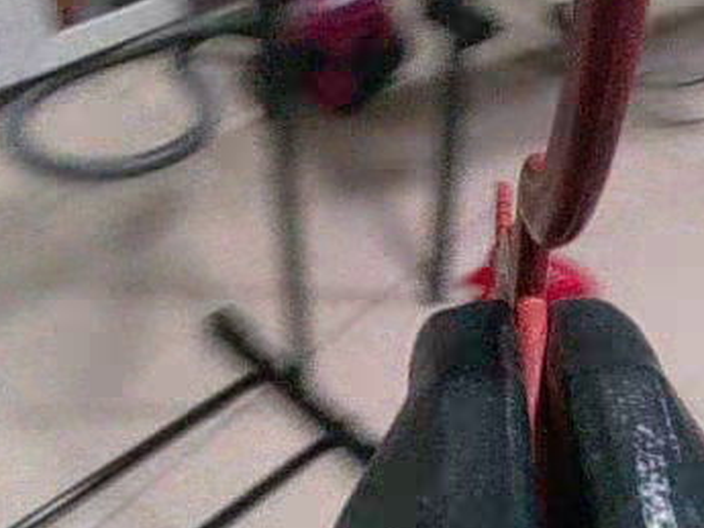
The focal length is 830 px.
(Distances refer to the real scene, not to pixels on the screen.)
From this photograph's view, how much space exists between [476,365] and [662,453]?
0.060 ft

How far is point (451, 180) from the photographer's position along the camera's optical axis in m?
0.994

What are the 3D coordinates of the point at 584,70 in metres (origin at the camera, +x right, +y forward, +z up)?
(0.017, 0.060, 0.014)

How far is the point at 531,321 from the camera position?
0.285ft

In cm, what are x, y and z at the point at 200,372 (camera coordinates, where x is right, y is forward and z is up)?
(-18.3, 106.1, -13.5)

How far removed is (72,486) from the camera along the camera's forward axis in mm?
955

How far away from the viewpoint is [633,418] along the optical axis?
6.6cm

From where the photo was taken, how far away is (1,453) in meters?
0.990

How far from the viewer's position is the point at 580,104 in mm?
63

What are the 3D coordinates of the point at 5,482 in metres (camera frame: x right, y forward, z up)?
(-0.376, 0.963, -0.240)

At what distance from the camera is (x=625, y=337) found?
0.255 ft

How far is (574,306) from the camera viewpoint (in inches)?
3.27

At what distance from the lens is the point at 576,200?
0.071 meters

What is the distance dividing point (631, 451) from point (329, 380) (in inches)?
39.00
